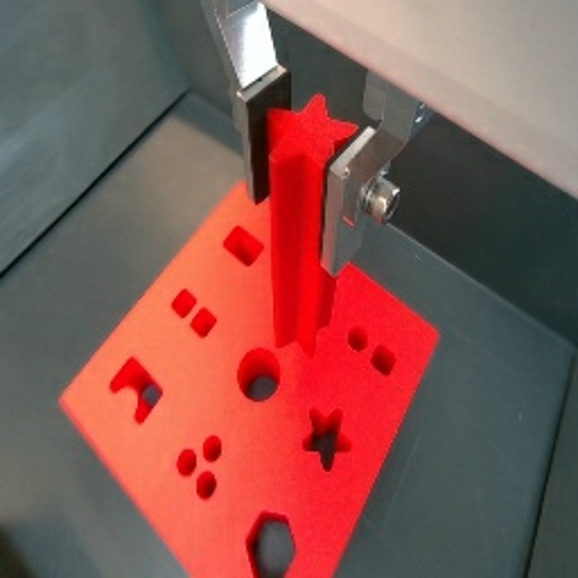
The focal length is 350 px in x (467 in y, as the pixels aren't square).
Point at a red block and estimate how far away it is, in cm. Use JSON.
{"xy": [165, 403], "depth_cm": 28.4}
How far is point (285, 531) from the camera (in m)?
0.290
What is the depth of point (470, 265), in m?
0.377
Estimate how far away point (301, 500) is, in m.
0.255
